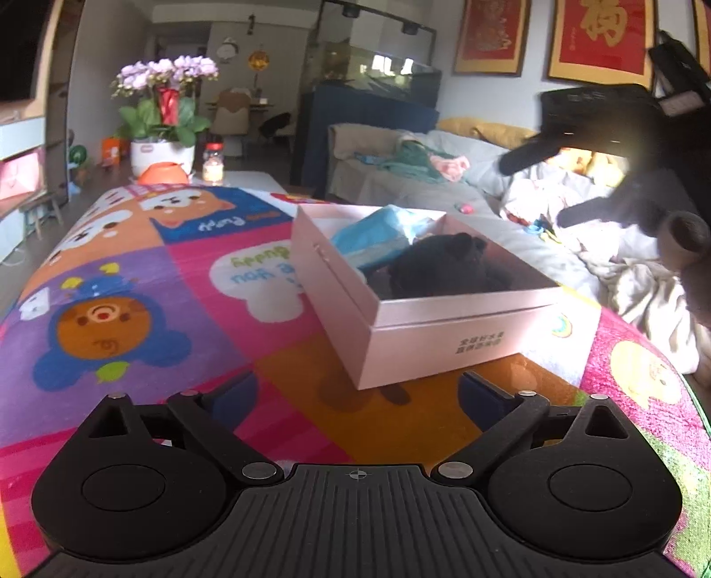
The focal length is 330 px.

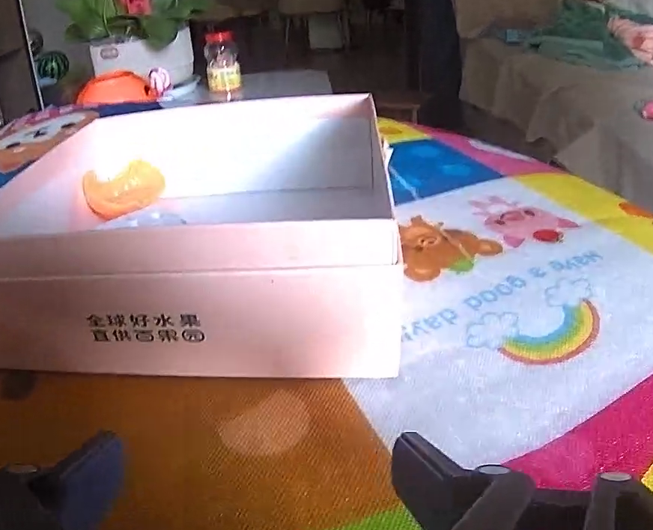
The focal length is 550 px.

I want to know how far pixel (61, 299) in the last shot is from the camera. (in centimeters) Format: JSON {"value_cm": 20.1}
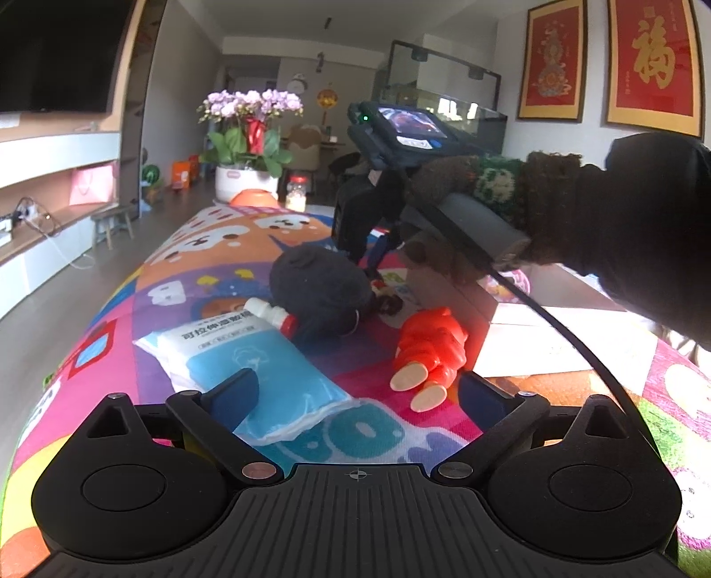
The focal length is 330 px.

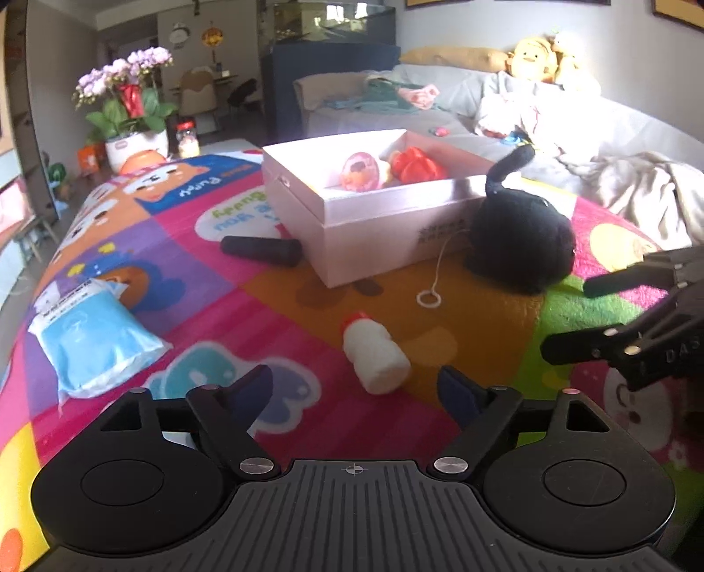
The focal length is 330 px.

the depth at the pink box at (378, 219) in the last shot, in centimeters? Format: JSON {"value_cm": 21.6}
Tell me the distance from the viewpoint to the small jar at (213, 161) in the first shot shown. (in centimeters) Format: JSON {"value_cm": 107.6}
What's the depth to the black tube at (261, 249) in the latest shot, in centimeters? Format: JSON {"value_cm": 26.0}
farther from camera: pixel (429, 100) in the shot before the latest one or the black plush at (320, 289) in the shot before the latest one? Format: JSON {"value": "pixel (429, 100) in the shot before the latest one"}
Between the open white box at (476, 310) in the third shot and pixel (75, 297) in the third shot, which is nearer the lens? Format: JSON {"value": "open white box at (476, 310) in the third shot"}
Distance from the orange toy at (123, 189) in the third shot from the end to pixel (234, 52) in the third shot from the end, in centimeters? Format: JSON {"value_cm": 100.5}
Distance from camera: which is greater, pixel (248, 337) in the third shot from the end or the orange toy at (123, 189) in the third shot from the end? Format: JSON {"value": "orange toy at (123, 189) in the third shot from the end"}
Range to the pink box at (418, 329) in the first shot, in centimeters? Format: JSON {"value_cm": 19.8}
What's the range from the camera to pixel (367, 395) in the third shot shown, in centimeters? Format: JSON {"value_cm": 21.5}
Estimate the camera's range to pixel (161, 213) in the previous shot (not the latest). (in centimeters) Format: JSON {"value_cm": 248.1}
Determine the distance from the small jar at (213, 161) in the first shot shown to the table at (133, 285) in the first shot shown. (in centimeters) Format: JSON {"value_cm": 100.4}
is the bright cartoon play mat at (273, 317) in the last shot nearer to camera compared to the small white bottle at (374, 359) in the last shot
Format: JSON {"value": false}
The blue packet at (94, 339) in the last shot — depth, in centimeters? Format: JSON {"value_cm": 13.8}
